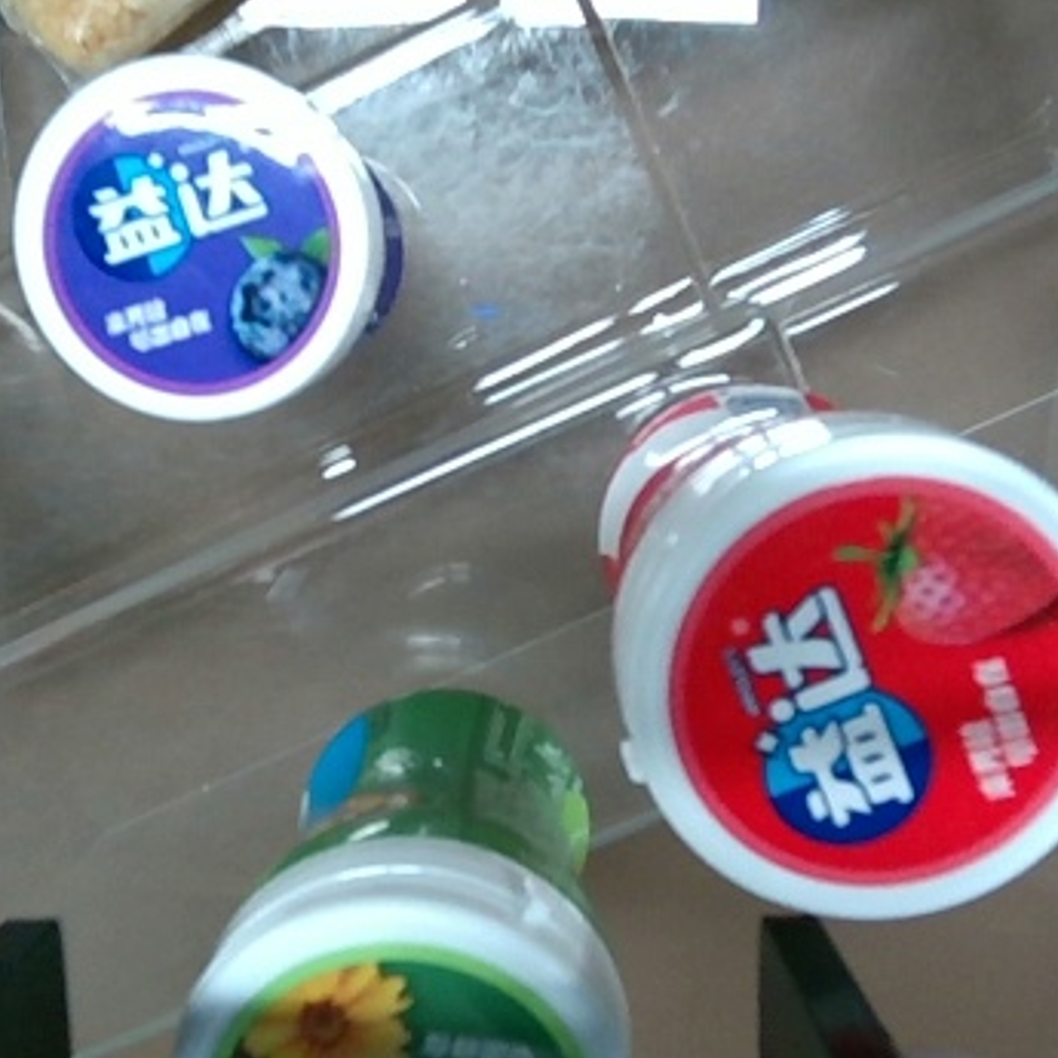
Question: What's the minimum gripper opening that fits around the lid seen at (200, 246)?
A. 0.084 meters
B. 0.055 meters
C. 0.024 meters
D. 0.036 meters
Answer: B

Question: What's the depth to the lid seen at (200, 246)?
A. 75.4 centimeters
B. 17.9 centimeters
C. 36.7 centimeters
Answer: B

